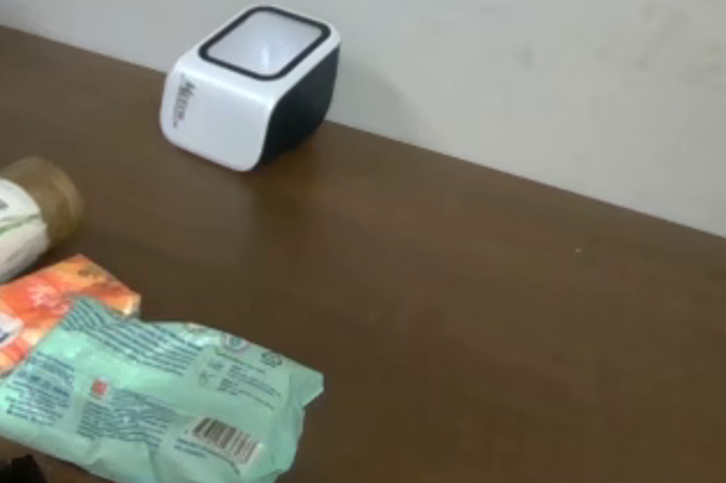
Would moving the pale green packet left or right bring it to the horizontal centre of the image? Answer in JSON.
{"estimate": "right"}
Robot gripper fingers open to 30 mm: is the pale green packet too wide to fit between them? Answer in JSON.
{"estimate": true}
